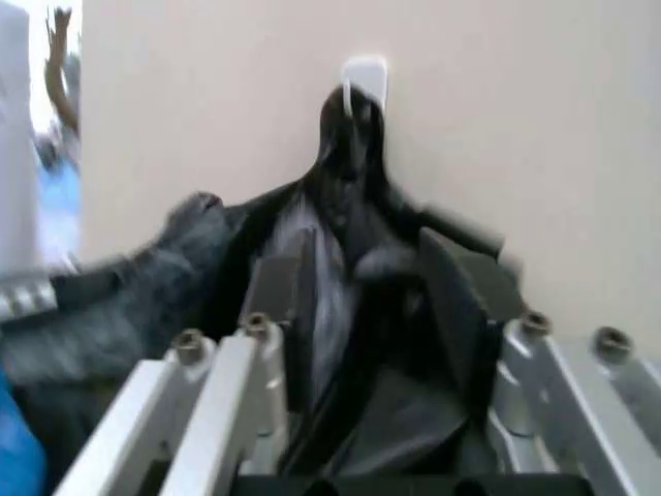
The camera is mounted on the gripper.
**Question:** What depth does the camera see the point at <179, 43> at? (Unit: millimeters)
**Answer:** 468

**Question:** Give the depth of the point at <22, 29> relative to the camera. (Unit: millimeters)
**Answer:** 947

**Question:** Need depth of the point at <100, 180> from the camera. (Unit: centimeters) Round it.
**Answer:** 58

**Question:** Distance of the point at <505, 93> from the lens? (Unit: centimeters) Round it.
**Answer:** 28

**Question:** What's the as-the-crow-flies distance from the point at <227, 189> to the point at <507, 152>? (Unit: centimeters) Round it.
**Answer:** 32

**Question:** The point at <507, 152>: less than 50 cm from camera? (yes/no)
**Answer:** yes

